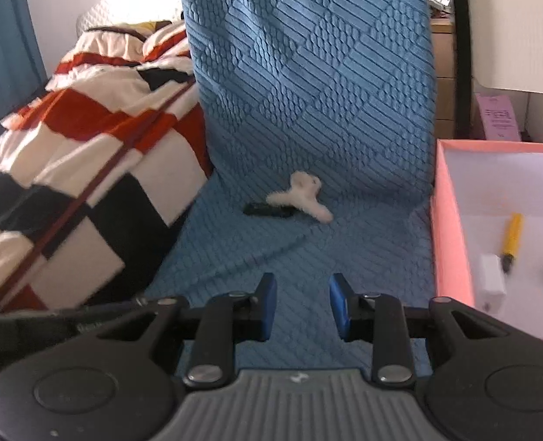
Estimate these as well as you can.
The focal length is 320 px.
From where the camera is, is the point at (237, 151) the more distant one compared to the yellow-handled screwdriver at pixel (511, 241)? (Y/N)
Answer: Y
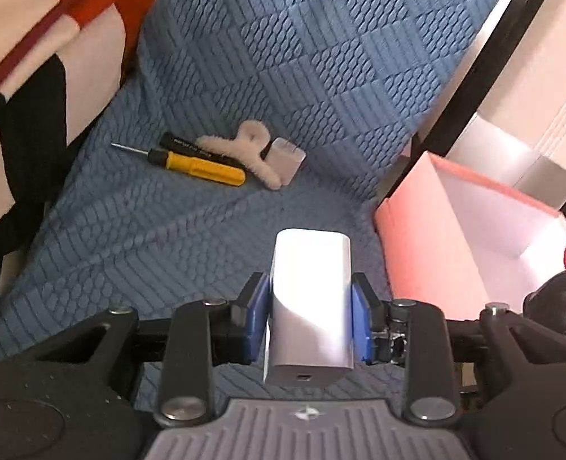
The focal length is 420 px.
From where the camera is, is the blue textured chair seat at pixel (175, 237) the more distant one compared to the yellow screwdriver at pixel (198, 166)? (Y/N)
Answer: N
